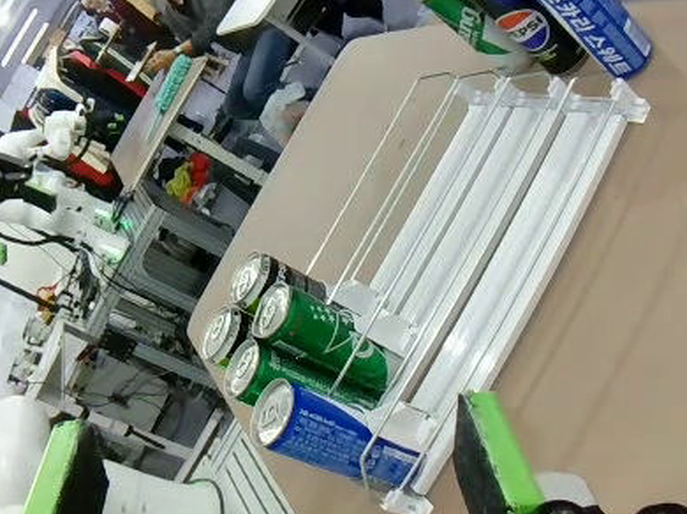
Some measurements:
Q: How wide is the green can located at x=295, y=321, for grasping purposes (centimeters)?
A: 4.8 cm.
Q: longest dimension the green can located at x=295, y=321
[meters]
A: 0.129 m.
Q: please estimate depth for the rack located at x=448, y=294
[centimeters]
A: 56.1 cm.
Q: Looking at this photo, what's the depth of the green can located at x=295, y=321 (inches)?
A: 19.7 in.
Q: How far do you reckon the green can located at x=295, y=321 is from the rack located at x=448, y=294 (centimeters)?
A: 14.9 cm.
